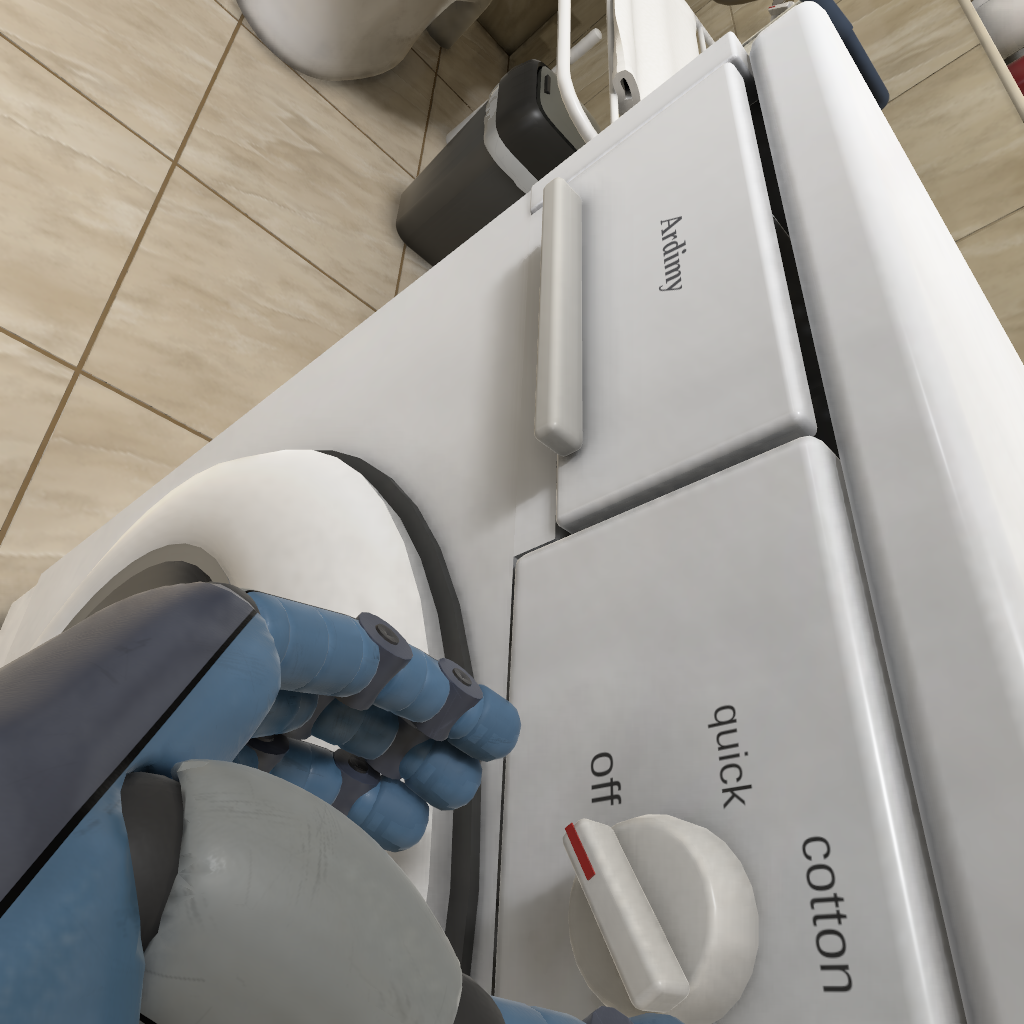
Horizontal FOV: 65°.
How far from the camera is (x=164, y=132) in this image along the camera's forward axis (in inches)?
45.39

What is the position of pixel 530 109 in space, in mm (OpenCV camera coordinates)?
(29, -638, 1265)

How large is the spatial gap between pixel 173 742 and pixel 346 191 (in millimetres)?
1490

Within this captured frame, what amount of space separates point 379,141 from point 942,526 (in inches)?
63.08

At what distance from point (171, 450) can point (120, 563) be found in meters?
0.596

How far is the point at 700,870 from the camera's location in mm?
156

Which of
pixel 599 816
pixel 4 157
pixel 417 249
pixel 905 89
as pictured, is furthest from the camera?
pixel 417 249

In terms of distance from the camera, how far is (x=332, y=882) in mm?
75

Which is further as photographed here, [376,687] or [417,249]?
[417,249]

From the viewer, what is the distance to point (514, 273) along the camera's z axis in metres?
0.348

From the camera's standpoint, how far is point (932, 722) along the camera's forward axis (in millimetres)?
157

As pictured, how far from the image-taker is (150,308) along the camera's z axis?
1029 millimetres

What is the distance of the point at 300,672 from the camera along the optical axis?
0.129 m

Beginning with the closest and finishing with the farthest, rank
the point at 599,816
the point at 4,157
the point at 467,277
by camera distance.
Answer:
the point at 599,816, the point at 467,277, the point at 4,157

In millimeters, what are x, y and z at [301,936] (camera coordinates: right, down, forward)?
(-19, 38, 71)

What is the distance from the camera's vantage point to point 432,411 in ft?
1.132

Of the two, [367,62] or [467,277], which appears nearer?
[467,277]

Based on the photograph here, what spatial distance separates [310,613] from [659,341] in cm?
16.1

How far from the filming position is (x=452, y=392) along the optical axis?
1.116 ft

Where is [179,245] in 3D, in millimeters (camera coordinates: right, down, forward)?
(-458, -367, 1100)

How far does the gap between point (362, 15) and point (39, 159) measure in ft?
2.182

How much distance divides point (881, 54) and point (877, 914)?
1316 mm

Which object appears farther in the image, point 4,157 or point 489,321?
point 4,157
